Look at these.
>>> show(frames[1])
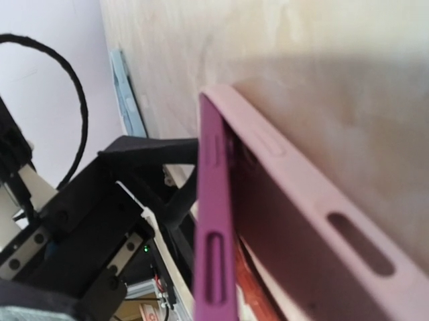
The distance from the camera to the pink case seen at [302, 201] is 0.07 m.
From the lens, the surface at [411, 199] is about 0.07 m away.
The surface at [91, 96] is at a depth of 0.66 m.
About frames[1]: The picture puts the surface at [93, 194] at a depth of 0.20 m.
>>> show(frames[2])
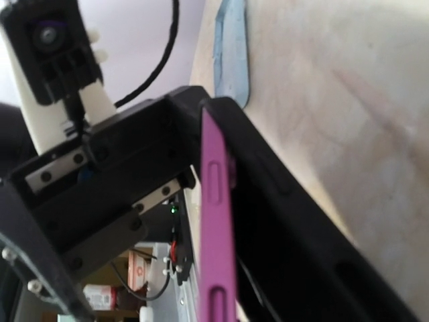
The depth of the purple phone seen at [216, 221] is 0.08 m.
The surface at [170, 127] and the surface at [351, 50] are 0.10 m apart.
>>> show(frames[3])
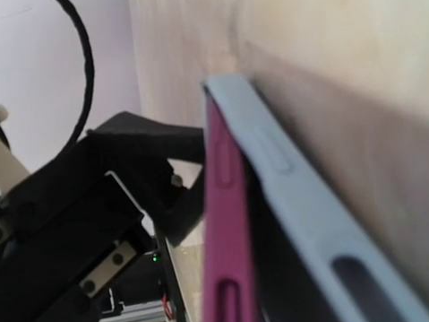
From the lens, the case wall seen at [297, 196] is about 0.08 m away.
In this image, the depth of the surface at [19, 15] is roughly 0.62 m.
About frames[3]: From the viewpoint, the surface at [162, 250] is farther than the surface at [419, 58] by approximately 0.51 m.
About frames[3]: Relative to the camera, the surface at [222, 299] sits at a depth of 0.06 m.
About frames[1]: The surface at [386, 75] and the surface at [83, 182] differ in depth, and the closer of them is the surface at [386, 75].
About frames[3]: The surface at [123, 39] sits 0.67 m from the camera.
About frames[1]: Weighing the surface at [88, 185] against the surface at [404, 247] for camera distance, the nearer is the surface at [404, 247].
